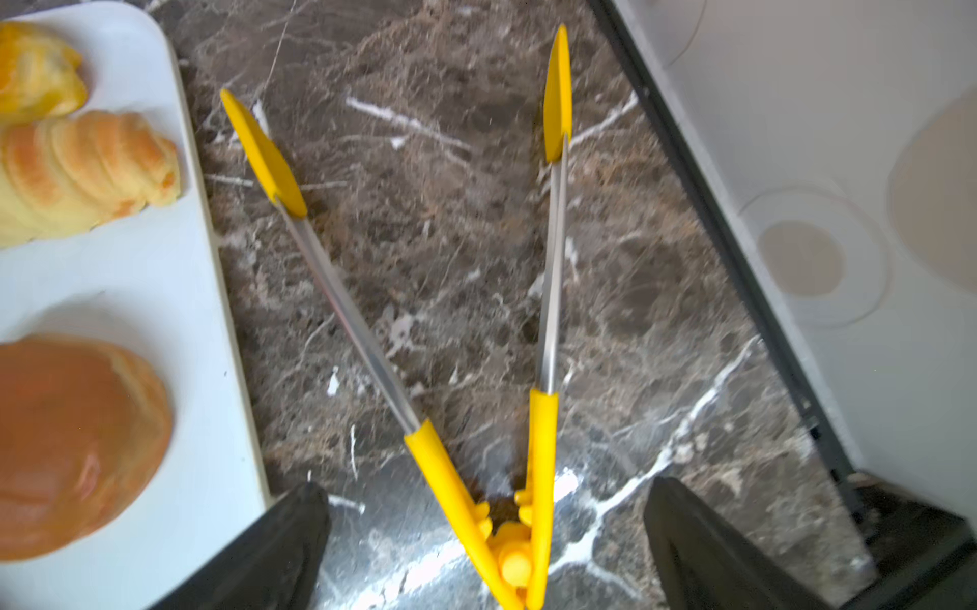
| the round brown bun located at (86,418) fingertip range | 0.193 m |
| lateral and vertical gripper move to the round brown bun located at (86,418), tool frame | left by 0.183 m, down by 0.025 m |
